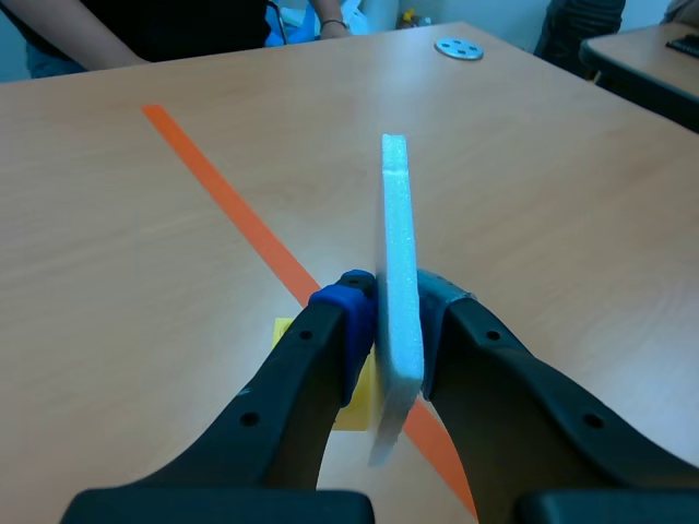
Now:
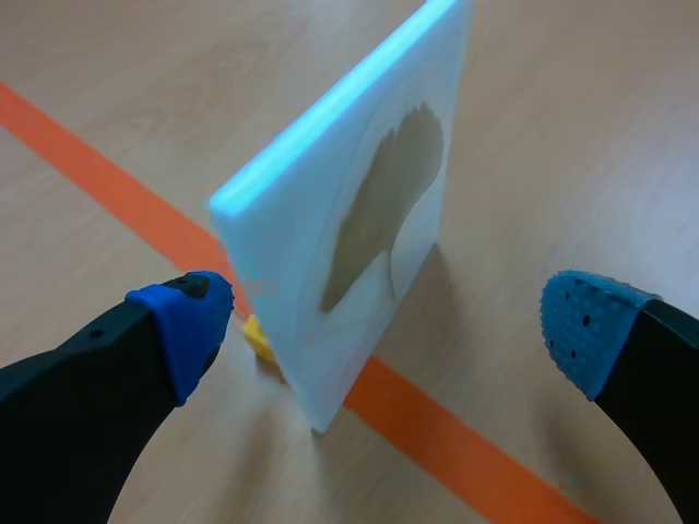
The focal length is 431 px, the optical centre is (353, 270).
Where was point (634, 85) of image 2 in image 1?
[584, 267]
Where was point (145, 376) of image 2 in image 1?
on the gripper
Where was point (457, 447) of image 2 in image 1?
[427, 429]
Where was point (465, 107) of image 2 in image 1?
[478, 249]
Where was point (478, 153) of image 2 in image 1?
[479, 279]
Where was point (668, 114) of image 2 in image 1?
[599, 290]
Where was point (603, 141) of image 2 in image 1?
[555, 294]
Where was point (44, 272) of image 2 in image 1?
[208, 269]
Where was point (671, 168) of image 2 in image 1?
[590, 321]
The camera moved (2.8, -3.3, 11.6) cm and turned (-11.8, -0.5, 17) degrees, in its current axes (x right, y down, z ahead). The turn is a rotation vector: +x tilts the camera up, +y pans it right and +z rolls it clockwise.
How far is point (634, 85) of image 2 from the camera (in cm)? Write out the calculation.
Same point in image 1: (584, 267)
Lens distortion: small
Corrected for the turn = (584, 267) rotated by (11.8, 0.5, -17) degrees = (573, 106)
Disparity in x = 573 − 634 = -61 px
Pixels from centre = 573 − 353 = 220 px
Depth = (focal length × move right − pixels from centre × move ahead) ÷ disparity = (431 × 2.8 − 220 × 11.6) ÷ (-61) = (1206.8 − 2552) ÷ (-61) = -1345.2 ÷ (-61) = 22.1 cm
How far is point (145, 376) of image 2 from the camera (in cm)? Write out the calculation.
Same point in image 1: it moves with the camera, so can't triangulate
Depth ≈ 8.6 cm
